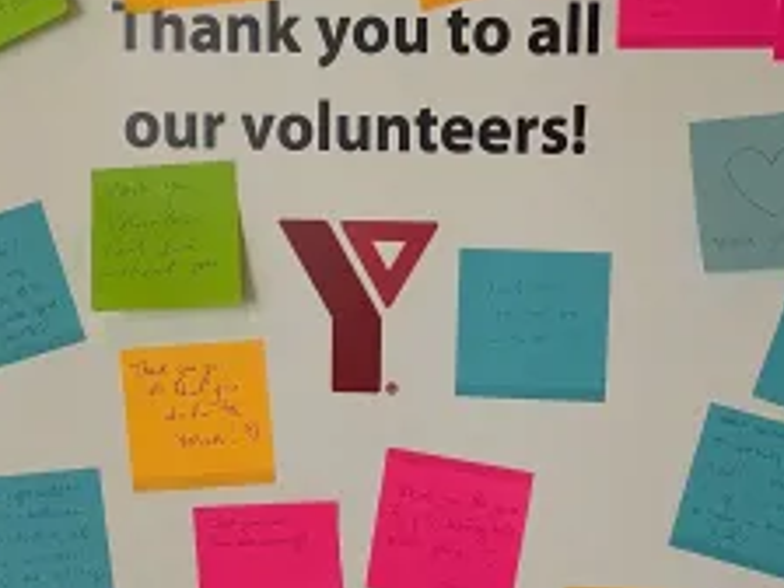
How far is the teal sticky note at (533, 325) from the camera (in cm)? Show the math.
Edges: (456, 325), (608, 325)
True size ≈ 8.7 cm
Apparent size = 608 − 456 = 152 px
Focal length ≈ 1590 px
Distance from the camera = focal length × true size ÷ apparent size = 1590 × 8.7 ÷ 152 = 91.0 cm
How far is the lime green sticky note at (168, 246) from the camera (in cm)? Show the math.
Edges: (90, 238), (244, 238)
True size ≈ 8.9 cm
Apparent size = 244 − 90 = 154 px
Distance from the camera = focal length × true size ÷ apparent size = 1590 × 8.9 ÷ 154 = 91.9 cm
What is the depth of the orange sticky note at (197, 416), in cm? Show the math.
Edges: (123, 413), (271, 413)
True size ≈ 8.7 cm
Apparent size = 271 − 123 = 148 px
Distance from the camera = focal length × true size ÷ apparent size = 1590 × 8.7 ÷ 148 = 93.5 cm
